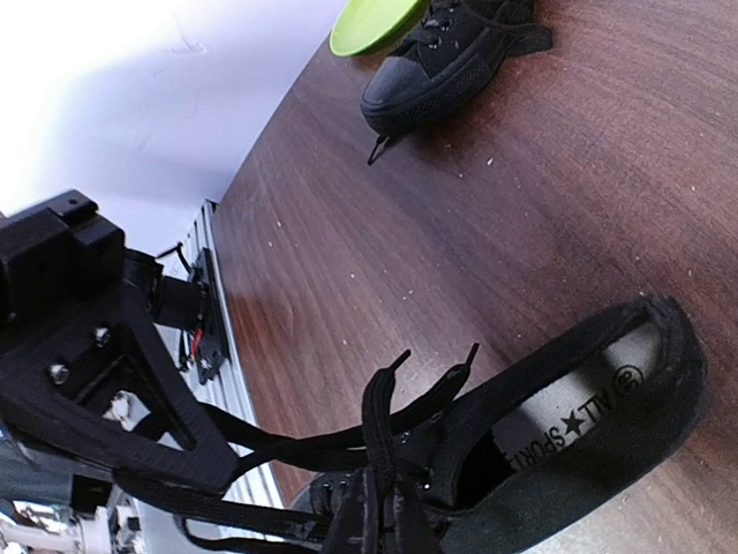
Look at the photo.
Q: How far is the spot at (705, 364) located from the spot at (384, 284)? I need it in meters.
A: about 0.194 m
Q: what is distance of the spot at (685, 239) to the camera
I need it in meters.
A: about 0.134 m
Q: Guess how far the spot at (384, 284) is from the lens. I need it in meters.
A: about 0.260 m
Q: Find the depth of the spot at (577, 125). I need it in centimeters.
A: about 18.6 cm
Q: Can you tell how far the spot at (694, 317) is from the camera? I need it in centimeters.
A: about 12.5 cm
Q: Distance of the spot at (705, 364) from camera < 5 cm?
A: no
